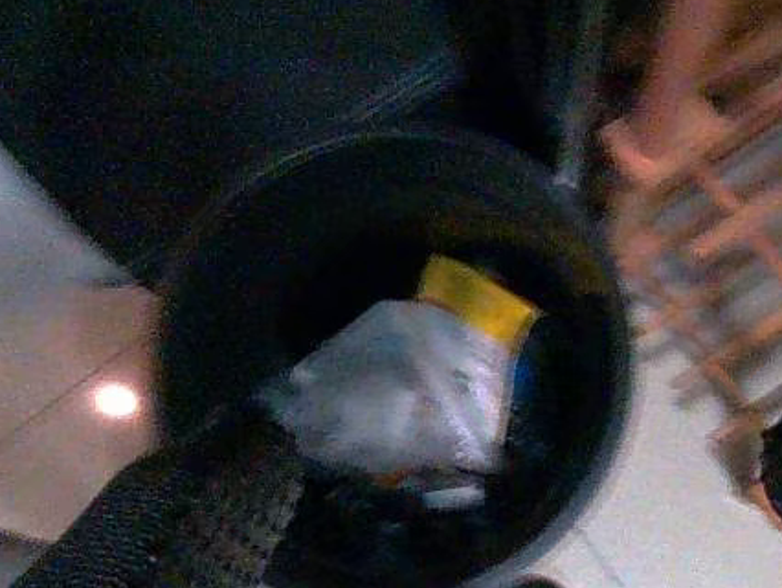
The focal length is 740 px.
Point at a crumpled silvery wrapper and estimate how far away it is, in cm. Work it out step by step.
Pixel: (390, 392)
Edge pixels: (267, 387), (511, 387)
Size in the image = 511 − 267 = 244 px
True size ≈ 16.9 cm
Depth = focal length × true size / size in the image = 740 × 16.9 / 244 = 51.3 cm
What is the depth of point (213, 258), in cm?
42.6
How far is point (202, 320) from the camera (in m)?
0.440
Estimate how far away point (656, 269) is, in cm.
60.6
